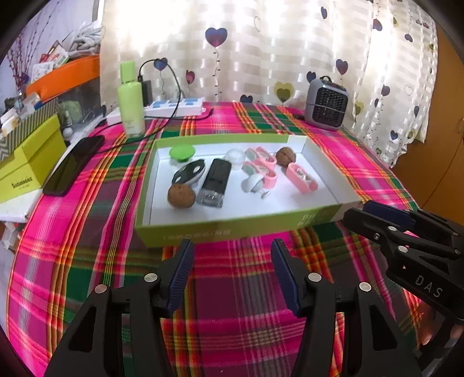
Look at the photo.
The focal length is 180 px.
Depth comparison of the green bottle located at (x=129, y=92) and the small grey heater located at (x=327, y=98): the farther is the small grey heater.
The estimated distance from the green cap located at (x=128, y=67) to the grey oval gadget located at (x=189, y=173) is 23.8cm.
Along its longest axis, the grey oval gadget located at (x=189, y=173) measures 4.5cm.
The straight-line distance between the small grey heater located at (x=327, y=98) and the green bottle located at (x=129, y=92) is 43.6cm.
